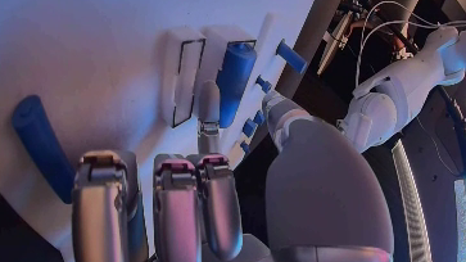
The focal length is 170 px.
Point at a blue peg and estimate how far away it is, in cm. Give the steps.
Position in the image: (235, 81)
Edges: (218, 77), (246, 86)
Apparent size = √((246 − 218)² + (86 − 77)²) = 29 px
True size ≈ 2.2 cm
Distance from the camera = focal length × true size / apparent size = 170 × 2.2 / 29 = 12.9 cm
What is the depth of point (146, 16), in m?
0.07
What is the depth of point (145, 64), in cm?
8.5
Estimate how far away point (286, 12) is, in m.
0.19
